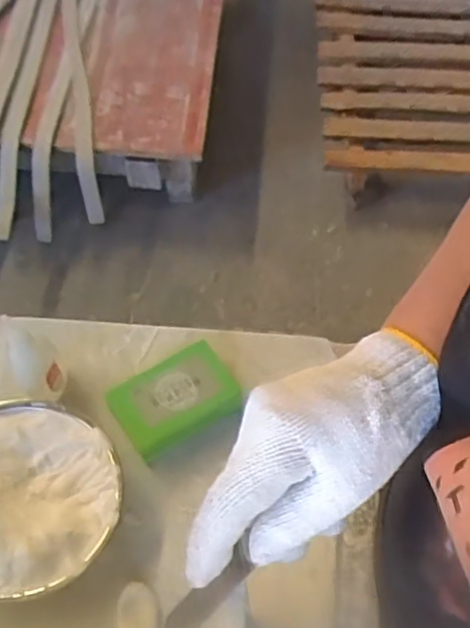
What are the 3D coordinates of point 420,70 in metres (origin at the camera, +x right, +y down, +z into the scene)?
(0.526, -0.653, 1.942)

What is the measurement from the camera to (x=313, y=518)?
11.43 inches

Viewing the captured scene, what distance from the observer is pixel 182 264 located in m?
1.806

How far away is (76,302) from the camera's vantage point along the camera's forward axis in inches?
88.07

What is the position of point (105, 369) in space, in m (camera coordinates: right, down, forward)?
(-0.111, 0.052, 0.559)

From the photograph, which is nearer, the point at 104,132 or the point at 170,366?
the point at 170,366

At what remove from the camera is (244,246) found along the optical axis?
6.053 ft

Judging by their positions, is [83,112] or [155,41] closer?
[83,112]

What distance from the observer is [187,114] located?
5.764ft

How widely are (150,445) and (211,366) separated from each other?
0.082 meters

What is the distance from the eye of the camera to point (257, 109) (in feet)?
6.007

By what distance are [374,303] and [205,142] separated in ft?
1.958

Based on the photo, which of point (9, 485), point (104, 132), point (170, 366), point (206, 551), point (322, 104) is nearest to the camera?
point (206, 551)

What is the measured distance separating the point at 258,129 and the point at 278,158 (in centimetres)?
12.5

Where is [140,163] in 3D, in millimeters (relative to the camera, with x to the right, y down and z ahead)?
(-221, -339, 1666)

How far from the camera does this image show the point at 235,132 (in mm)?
1784

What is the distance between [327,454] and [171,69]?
169.7 cm

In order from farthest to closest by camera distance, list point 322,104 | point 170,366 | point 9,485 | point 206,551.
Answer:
1. point 322,104
2. point 170,366
3. point 9,485
4. point 206,551

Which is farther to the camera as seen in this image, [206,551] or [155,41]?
[155,41]

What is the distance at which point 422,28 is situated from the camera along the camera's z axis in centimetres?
204.2

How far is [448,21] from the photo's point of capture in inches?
80.92

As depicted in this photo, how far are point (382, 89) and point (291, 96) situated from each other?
259 mm

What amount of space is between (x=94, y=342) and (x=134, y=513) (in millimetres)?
160
